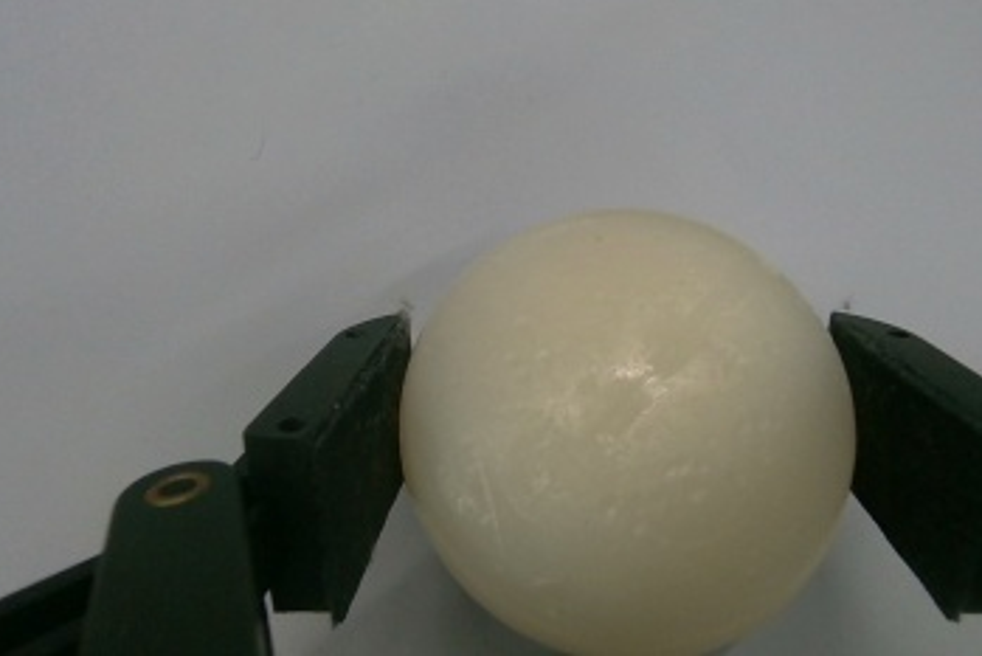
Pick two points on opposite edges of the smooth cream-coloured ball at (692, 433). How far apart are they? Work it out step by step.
Actual size ≈ 6.0 cm
Opposite edges: (403, 433), (853, 433)
Apparent size = 853 - 403 = 450 px
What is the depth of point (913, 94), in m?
0.15
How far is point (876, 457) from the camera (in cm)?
8.4
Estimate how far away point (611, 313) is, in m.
0.08
